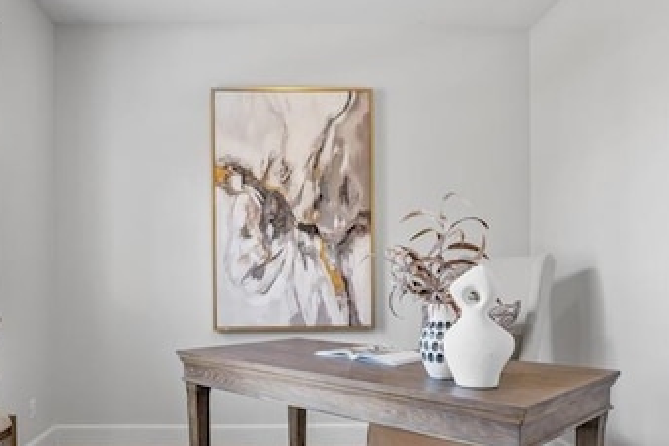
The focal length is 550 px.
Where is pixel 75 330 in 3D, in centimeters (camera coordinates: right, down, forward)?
(-158, 66, 317)

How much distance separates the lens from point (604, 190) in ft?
9.24

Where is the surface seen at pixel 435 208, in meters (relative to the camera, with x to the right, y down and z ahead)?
(0.61, -0.07, 3.49)

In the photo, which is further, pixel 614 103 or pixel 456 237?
pixel 456 237

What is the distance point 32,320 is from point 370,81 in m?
2.43

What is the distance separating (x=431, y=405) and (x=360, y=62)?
8.23 feet

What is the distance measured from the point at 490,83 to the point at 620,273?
4.91ft

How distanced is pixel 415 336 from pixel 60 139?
249 cm

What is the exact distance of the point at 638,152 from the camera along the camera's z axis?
2594 millimetres

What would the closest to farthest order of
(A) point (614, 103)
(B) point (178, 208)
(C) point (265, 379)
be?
1. (C) point (265, 379)
2. (A) point (614, 103)
3. (B) point (178, 208)

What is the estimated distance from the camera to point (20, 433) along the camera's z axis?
2.64 m

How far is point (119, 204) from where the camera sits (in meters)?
3.28

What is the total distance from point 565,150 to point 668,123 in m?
0.77

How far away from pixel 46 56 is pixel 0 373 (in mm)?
1865

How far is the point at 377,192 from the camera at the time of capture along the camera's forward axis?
11.3 ft

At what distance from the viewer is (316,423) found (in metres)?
3.24

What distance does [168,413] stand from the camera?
3160 millimetres

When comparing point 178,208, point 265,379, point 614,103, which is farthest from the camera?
point 178,208

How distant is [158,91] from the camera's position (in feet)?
11.1

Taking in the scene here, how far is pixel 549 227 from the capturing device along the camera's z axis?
3.31 metres

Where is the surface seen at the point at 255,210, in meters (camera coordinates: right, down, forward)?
(-0.49, -0.07, 3.30)

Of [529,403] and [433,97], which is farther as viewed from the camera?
[433,97]

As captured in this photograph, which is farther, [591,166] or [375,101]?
[375,101]
